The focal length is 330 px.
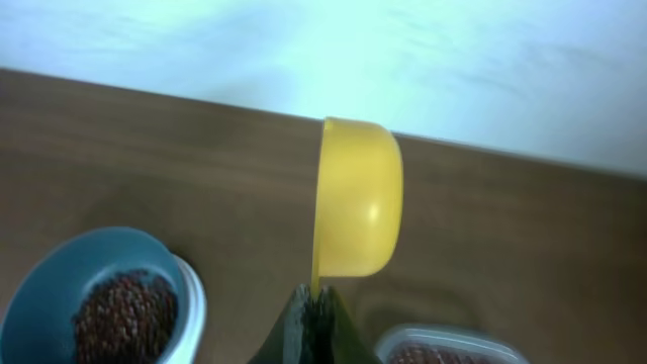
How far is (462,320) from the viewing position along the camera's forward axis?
0.402 meters

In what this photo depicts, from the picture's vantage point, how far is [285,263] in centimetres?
43.2

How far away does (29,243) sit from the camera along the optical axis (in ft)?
1.446

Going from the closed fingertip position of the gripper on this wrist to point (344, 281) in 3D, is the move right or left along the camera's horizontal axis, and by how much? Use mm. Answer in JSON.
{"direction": "right", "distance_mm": 30}

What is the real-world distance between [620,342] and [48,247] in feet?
2.418

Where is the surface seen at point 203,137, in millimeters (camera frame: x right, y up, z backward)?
(-186, 70, -520)

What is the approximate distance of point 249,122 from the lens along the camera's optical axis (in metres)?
0.533

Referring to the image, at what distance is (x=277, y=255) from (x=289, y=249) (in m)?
0.018

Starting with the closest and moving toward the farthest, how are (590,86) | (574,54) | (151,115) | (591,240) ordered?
(574,54), (590,86), (591,240), (151,115)

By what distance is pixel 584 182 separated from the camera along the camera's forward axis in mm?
490

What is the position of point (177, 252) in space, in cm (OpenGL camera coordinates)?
(-19.2, -9.5, -43.7)

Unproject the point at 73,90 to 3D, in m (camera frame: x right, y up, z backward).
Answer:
(-0.429, 0.158, -0.563)

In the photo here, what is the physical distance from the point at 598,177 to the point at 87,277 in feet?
2.321

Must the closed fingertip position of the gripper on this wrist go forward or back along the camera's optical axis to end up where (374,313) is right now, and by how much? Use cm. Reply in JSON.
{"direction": "forward", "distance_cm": 30.9}

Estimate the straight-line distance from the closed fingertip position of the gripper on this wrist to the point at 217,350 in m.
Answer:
0.354

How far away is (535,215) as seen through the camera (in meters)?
0.465

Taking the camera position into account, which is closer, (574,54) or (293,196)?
(574,54)

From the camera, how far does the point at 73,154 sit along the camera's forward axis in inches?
19.88

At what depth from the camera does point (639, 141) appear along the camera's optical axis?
43.2cm

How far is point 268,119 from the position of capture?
0.536 meters

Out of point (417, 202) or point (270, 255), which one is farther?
point (417, 202)

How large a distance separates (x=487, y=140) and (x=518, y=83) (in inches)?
4.60

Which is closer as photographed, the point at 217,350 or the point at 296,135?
the point at 217,350

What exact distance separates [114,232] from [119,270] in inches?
2.56

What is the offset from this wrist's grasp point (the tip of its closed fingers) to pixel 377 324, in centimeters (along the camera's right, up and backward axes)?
(7.0, -13.9, -30.4)

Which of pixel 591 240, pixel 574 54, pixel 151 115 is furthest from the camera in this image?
pixel 151 115

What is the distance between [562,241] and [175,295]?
1.664ft
